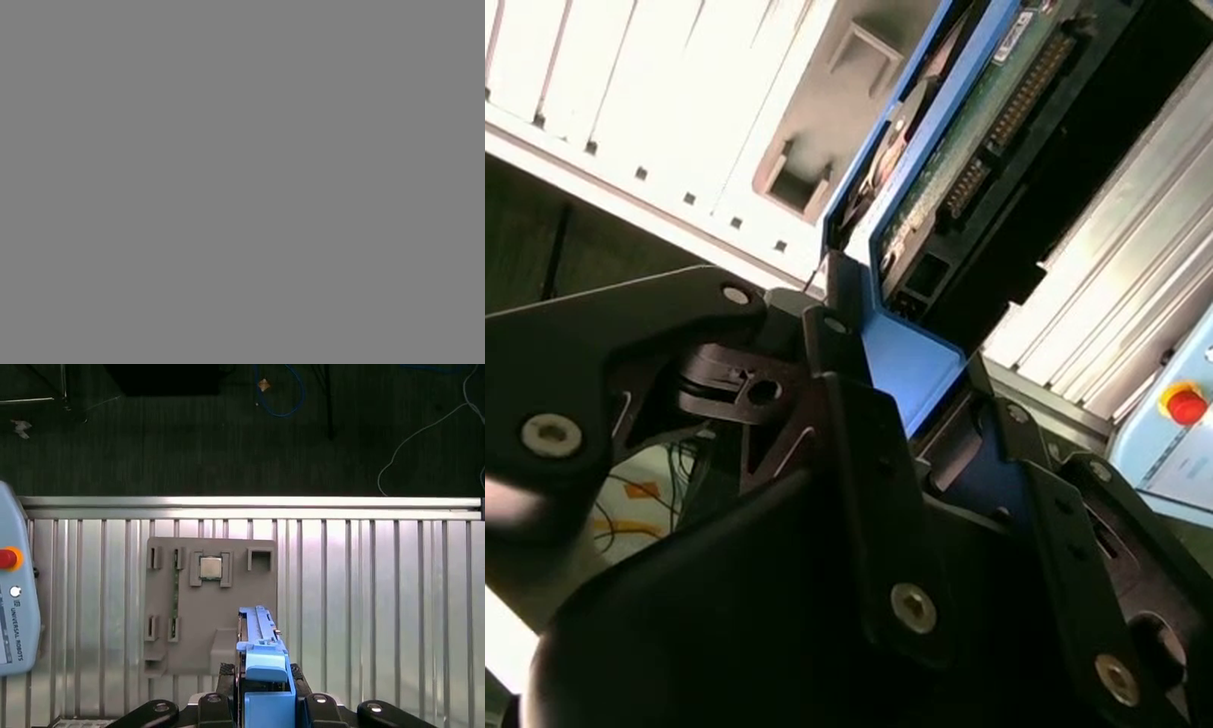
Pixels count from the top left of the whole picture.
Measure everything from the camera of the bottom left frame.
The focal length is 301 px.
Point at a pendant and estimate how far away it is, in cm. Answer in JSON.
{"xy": [11, 599], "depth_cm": 44.2}
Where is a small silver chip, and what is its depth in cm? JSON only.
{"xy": [211, 567], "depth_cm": 46.3}
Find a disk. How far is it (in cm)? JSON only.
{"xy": [260, 656], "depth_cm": 12.9}
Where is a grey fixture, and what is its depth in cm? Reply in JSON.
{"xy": [211, 615], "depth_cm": 47.4}
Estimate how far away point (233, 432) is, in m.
1.304
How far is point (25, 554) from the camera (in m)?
0.442
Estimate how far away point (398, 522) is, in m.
0.488
